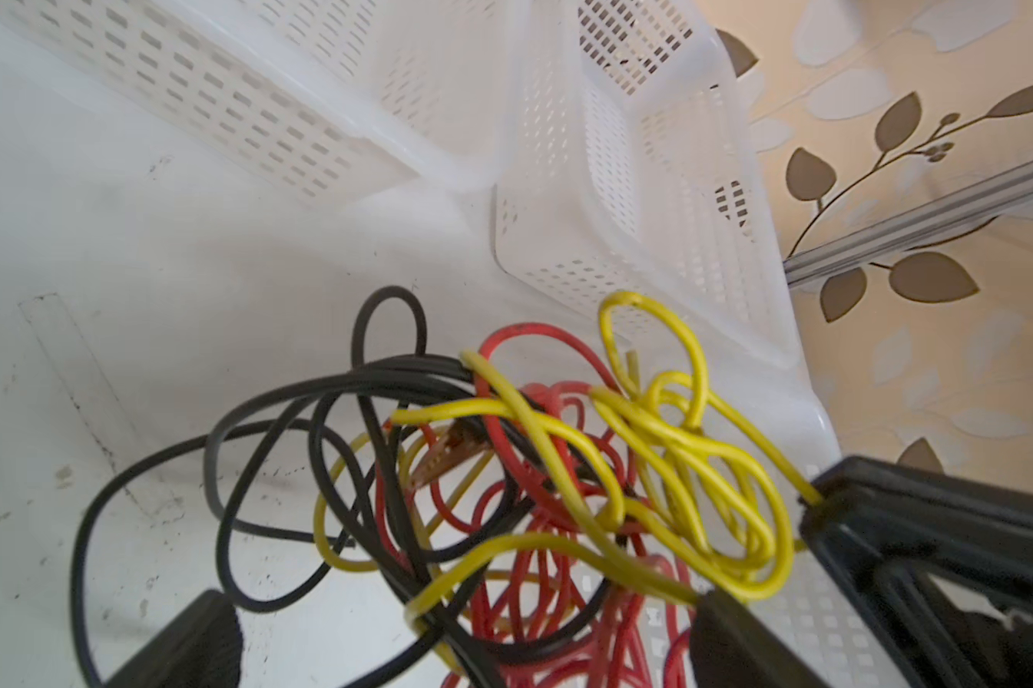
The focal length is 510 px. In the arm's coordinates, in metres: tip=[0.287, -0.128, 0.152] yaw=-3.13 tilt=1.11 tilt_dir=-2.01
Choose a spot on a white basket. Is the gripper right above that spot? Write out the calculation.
White basket: at (302, 10)
Spot straight below the gripper: (431, 624)
Gap right in the picture ≈ -0.016 m
Gap up in the picture ≈ 0.295 m
Picture right, in the arm's axes = (cos(yaw), sin(yaw)) = (cos(-3.13), sin(-3.13)) = (-1.000, -0.012)
Picture up, in the arm's axes = (-sin(yaw), cos(yaw)) = (0.012, -1.000)
Move = gap right · picture right + gap up · picture up = -0.016 · (-1.000, -0.012) + 0.295 · (0.012, -1.000) = (0.020, -0.295) m
New position = tip + move = (0.287, -0.128) + (0.020, -0.295) = (0.307, -0.423) m
Length of the move = √(0.020² + (-0.295)²) = 0.296 m
Lined up (within 0.02 m)? 0.296 ≥ 0.02, so no
